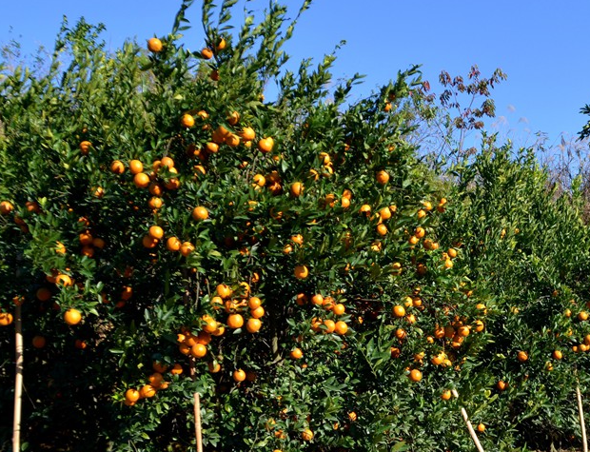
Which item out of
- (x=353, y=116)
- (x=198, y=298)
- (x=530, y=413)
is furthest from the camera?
(x=530, y=413)

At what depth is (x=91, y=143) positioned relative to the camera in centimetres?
356

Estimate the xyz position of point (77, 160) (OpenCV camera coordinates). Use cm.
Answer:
(-111, -34, 338)

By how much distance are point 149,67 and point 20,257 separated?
46.0 inches

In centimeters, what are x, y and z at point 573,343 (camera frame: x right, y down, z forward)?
(238, 100, 575)

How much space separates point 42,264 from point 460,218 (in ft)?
10.2

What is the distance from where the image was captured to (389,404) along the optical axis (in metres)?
4.21

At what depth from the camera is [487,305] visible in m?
4.64

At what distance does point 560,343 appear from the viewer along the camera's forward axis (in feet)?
18.3

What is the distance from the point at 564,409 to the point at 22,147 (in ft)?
16.0

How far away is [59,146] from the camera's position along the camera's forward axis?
344cm

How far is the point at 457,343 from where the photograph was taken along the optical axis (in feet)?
14.9

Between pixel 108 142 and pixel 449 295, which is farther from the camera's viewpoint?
pixel 449 295

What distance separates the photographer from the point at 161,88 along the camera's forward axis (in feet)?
11.3

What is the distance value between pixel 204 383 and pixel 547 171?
4948 mm

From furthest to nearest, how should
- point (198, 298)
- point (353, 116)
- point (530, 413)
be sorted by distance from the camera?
point (530, 413) → point (353, 116) → point (198, 298)

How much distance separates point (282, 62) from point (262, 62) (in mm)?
199

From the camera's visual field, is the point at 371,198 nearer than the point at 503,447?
Yes

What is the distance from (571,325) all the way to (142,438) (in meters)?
3.66

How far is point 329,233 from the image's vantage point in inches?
142

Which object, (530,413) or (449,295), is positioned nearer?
(449,295)

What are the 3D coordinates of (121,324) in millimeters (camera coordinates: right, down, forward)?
(-902, 509, 3429)

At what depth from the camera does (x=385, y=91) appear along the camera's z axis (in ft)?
13.1
